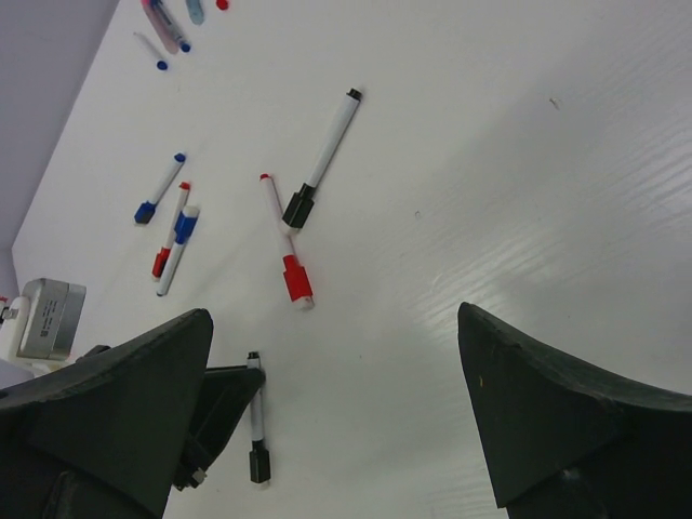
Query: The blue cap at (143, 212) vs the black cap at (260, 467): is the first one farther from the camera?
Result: Yes.
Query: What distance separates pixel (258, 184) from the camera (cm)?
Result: 34.8 centimeters.
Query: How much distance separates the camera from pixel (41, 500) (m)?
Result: 0.069 meters.
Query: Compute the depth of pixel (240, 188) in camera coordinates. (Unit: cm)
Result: 36.4 centimeters.
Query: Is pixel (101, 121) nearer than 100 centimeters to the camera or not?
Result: Yes.
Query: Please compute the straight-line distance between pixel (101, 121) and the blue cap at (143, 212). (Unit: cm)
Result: 19.2 centimeters.
